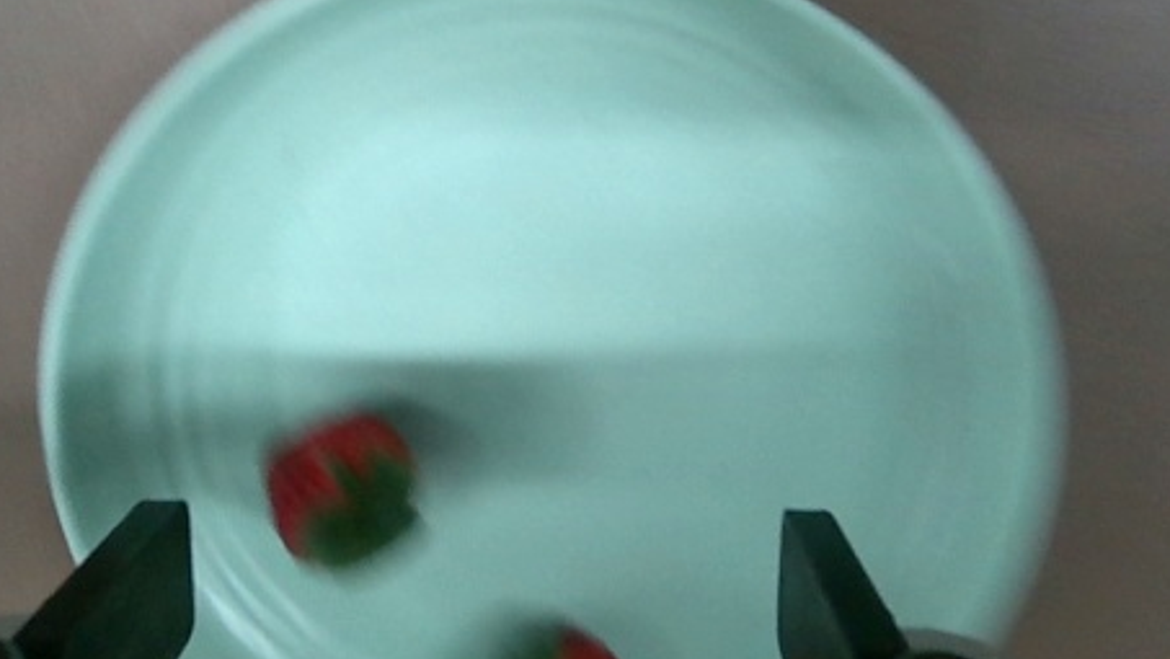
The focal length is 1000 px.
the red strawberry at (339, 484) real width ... 30 mm.
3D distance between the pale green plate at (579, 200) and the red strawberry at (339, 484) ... 77 mm.
